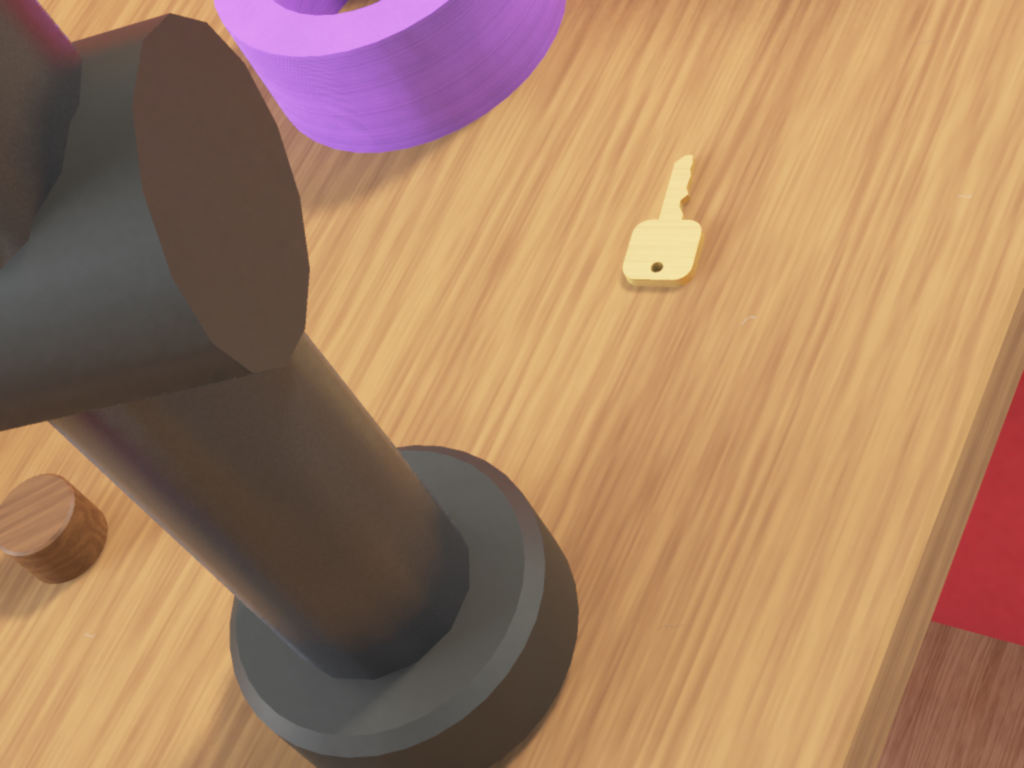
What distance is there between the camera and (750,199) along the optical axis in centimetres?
51.6

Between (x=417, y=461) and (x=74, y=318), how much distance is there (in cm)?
17.5

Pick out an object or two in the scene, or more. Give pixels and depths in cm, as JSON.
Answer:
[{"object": "key", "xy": [667, 238], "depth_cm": 51.4}]

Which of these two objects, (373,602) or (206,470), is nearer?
(206,470)

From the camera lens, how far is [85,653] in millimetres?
511

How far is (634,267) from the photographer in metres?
0.51

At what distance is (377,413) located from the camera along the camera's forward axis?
0.52 meters

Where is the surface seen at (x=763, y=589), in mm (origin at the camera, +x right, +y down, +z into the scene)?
(65, 53, 445)

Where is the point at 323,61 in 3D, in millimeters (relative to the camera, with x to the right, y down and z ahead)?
(-60, -102, 548)

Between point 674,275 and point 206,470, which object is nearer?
point 206,470

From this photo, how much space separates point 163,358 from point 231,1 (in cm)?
30.2

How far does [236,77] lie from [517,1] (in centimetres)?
24.3

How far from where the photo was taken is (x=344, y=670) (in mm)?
428

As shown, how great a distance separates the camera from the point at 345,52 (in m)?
0.54

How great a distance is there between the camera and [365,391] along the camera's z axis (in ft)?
1.73

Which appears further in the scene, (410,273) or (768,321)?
(410,273)

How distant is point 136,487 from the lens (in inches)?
14.06

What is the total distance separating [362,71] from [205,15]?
0.441 ft
